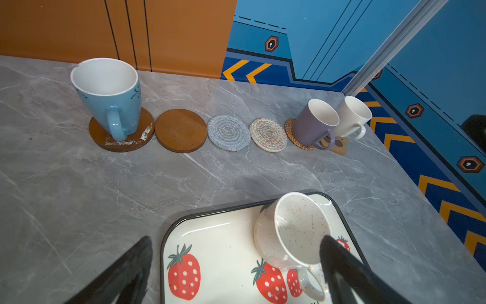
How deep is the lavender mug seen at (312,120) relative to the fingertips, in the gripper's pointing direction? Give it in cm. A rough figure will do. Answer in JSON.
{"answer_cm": 33}
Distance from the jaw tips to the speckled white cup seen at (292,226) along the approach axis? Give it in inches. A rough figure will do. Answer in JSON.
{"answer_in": 6}
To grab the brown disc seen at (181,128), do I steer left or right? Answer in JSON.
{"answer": "left"}
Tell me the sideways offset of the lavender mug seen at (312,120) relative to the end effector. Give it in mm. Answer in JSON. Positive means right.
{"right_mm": 185}
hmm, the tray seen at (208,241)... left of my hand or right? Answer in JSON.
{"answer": "left"}
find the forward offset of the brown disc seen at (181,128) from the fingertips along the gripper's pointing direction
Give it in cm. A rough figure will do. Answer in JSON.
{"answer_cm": 29}
